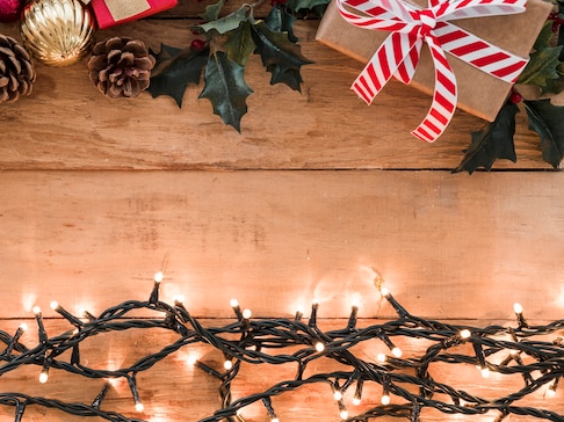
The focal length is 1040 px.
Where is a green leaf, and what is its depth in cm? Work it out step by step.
Pixel: (226, 88)
Endpoints: (216, 51), (239, 132)
Size in the image = √((239 - 216)² + (132 - 51)²) = 84 px
True size ≈ 7.2 cm
Distance = focal length · true size / size in the image = 1040 · 7.2 / 84 = 89.1 cm
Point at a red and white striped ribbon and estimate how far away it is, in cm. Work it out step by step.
Pixel: (433, 34)
Endpoints: (340, 13), (526, 59)
Size in the image = √((526 - 340)² + (59 - 13)²) = 192 px
True size ≈ 15.5 cm
Distance = focal length · true size / size in the image = 1040 · 15.5 / 192 = 84.0 cm
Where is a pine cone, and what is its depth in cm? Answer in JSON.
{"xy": [0, 68], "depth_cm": 84.7}
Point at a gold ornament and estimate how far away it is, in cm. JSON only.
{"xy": [57, 28], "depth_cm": 83.9}
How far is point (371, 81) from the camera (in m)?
0.861
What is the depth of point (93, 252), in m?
0.910
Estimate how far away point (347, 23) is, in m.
0.855
